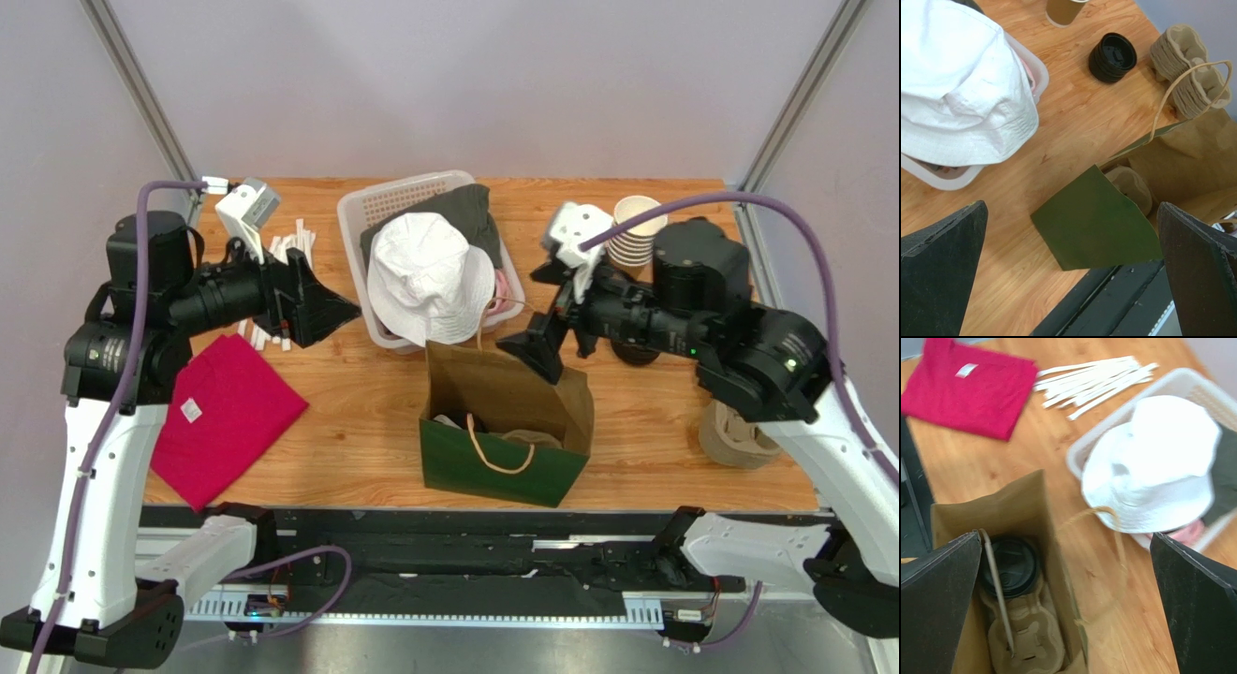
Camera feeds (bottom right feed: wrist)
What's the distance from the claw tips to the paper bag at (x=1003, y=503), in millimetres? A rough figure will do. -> 203 millimetres
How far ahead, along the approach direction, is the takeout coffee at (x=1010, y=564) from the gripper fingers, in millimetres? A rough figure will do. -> 129 millimetres
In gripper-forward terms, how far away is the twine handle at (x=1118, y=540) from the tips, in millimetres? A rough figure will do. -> 225 millimetres
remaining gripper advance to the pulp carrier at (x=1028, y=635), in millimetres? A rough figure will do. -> 60 millimetres
